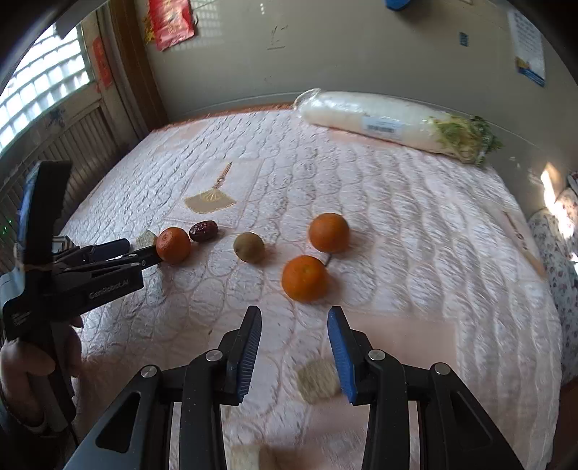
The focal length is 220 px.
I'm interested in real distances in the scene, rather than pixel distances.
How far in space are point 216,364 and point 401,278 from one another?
0.473ft

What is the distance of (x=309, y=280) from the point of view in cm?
14.4

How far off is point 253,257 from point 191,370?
0.380 feet

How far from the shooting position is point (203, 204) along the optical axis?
9.57 inches

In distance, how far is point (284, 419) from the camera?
0.366 feet

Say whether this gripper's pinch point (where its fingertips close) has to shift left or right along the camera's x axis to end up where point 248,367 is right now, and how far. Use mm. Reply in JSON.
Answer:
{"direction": "left", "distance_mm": 18}

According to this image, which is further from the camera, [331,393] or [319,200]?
[319,200]

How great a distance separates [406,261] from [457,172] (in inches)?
7.55

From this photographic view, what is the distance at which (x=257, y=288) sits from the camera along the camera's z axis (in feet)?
0.559

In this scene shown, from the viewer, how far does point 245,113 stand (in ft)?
1.413

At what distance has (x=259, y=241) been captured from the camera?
0.175m

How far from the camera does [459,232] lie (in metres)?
0.173

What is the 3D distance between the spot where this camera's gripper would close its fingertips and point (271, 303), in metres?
0.035

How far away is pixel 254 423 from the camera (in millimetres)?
111

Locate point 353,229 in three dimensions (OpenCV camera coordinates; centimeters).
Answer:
(5.6, -2.4, 19.2)

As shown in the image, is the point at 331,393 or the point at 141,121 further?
the point at 141,121

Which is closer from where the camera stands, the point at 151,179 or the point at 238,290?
the point at 238,290

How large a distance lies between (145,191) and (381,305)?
1.167 ft

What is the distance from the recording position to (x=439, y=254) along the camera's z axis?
0.164 metres

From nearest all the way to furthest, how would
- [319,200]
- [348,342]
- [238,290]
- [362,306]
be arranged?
1. [348,342]
2. [362,306]
3. [238,290]
4. [319,200]

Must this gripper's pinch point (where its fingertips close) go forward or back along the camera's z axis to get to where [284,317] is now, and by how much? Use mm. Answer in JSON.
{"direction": "forward", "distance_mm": 24}

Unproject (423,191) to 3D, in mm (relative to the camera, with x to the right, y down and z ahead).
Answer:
(152, -75, 213)

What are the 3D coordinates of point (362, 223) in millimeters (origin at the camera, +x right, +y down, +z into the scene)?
(66, -31, 196)

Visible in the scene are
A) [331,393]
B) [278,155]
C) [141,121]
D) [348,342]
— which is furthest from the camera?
[141,121]

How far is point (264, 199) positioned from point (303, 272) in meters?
0.119

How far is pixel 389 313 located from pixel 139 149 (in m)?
0.654

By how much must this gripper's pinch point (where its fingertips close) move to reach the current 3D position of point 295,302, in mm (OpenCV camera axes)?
(3, -3, 31)
